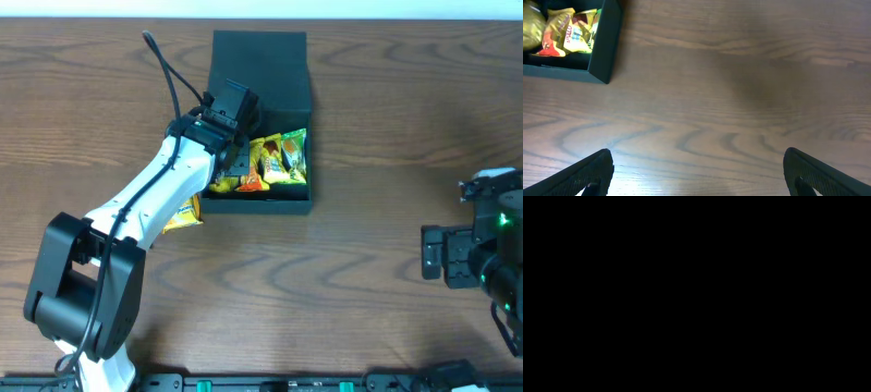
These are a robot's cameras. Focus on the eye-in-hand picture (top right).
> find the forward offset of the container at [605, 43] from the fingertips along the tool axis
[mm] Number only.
275
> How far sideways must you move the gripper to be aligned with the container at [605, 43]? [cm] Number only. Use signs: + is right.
-17.5
